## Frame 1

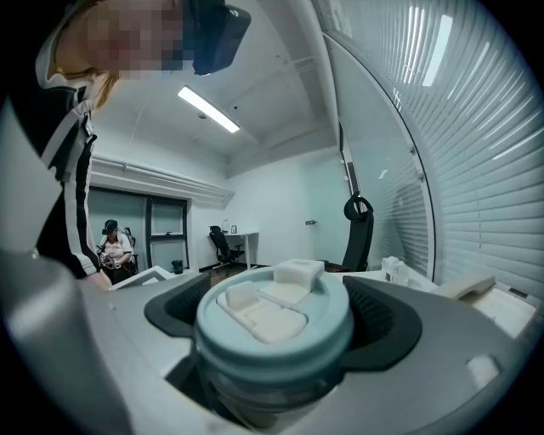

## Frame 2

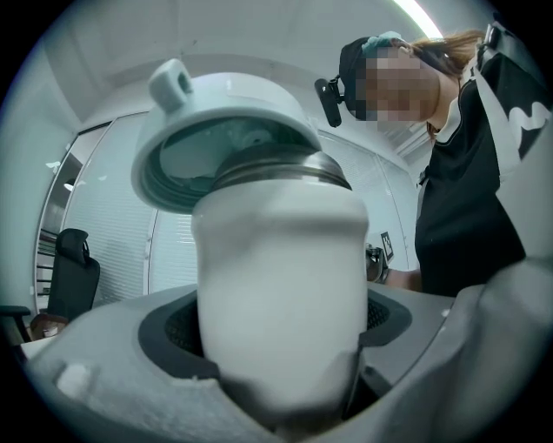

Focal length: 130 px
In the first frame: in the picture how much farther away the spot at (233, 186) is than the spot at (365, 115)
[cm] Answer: 280 cm
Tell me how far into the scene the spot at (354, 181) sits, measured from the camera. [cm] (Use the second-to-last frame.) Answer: 201 cm
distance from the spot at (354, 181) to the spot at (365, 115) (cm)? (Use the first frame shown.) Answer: 164 cm
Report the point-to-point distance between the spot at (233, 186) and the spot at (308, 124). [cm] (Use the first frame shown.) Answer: 243 cm
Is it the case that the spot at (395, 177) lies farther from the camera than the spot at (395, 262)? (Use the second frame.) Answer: yes
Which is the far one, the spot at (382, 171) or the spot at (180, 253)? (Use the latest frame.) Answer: the spot at (382, 171)
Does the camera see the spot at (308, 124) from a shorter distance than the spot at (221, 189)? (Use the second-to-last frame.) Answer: yes
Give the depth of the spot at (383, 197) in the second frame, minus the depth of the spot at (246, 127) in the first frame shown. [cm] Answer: -144 cm
